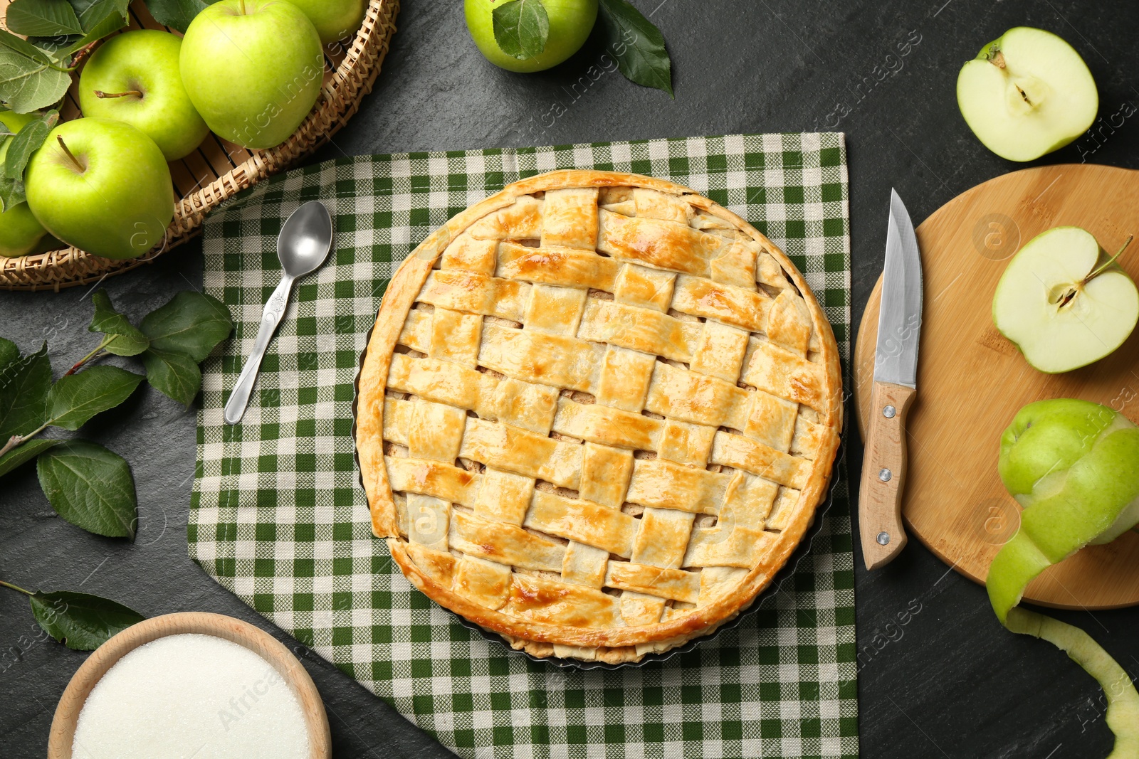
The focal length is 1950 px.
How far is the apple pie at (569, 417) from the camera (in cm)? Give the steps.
Edge pixels: (597, 170), (597, 661)
Physical size across the line of sight ≈ 25.8 cm
Apparent size = 661 - 170 = 491 px
Distance from the camera = focal length · physical size / apparent size = 1950 · 25.8 / 491 = 102.5 cm
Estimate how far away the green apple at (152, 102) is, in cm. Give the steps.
Edge pixels: (166, 32), (166, 160)
Physical size across the line of sight ≈ 7.0 cm
Apparent size = 160 - 32 = 128 px
Distance from the camera = focal length · physical size / apparent size = 1950 · 7.0 / 128 = 106.6 cm
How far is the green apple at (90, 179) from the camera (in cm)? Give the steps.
Edge pixels: (24, 187), (172, 187)
Physical size across the line of sight ≈ 7.8 cm
Apparent size = 172 - 24 = 148 px
Distance from the camera = focal length · physical size / apparent size = 1950 · 7.8 / 148 = 102.8 cm
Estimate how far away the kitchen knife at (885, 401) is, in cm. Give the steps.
Edge pixels: (904, 206), (878, 568)
Physical size across the line of sight ≈ 19.6 cm
Apparent size = √((904 - 878)² + (568 - 206)²) = 363 px
Distance from the camera = focal length · physical size / apparent size = 1950 · 19.6 / 363 = 105.3 cm
